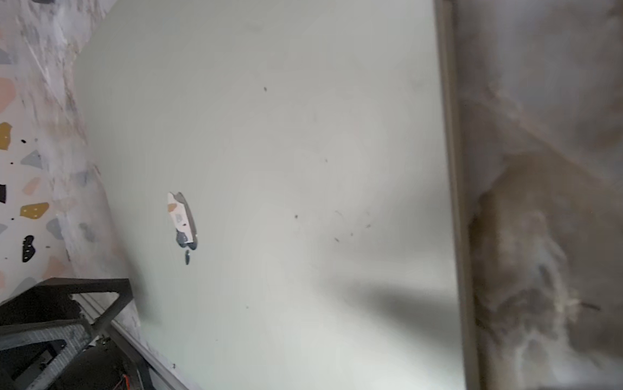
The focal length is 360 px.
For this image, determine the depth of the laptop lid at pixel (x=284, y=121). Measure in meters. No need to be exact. approximately 0.13 m
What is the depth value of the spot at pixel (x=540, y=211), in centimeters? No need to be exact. approximately 8 cm
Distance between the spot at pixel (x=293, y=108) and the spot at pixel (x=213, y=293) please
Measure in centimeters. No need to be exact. approximately 12 cm
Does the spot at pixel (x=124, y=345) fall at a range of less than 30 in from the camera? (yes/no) yes
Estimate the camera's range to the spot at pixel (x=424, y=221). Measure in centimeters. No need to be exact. approximately 9 cm
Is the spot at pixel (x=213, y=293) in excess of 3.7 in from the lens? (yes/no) yes
